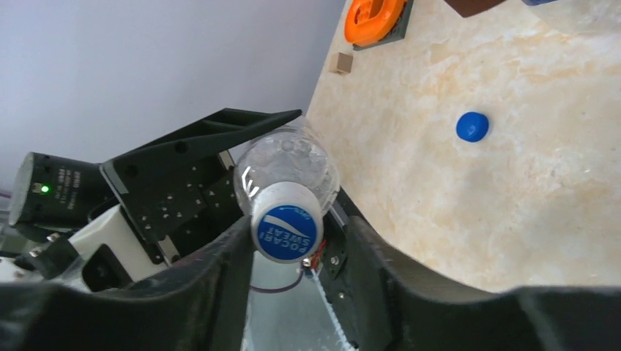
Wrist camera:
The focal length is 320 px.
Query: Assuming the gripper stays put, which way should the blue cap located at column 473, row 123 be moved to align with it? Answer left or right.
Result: left
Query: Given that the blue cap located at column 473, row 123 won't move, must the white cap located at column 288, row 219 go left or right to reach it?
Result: right
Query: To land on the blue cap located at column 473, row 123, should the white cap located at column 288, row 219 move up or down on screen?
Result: up
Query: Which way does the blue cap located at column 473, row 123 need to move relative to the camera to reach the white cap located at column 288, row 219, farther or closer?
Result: closer
